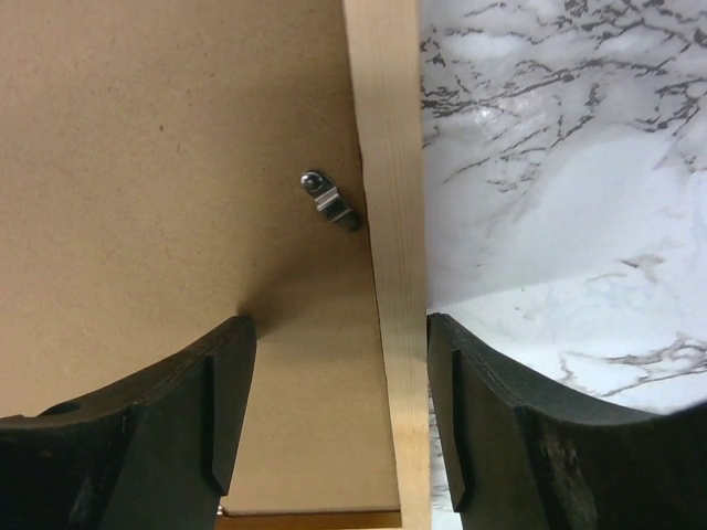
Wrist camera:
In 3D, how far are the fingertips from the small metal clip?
5.0cm

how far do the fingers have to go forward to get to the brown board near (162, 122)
2.3cm

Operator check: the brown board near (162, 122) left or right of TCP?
left

